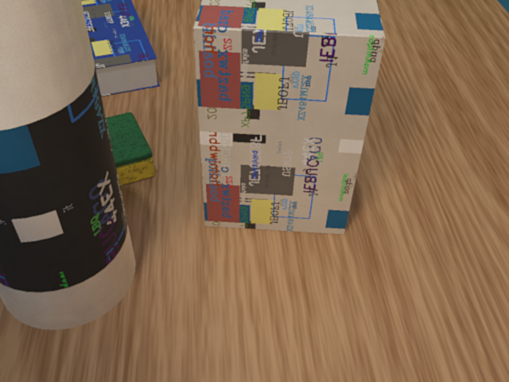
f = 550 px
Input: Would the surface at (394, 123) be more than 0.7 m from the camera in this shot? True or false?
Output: False
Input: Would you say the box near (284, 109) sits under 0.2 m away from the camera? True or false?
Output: False
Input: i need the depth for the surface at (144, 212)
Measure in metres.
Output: 0.411 m
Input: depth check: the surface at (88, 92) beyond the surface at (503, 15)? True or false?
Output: False
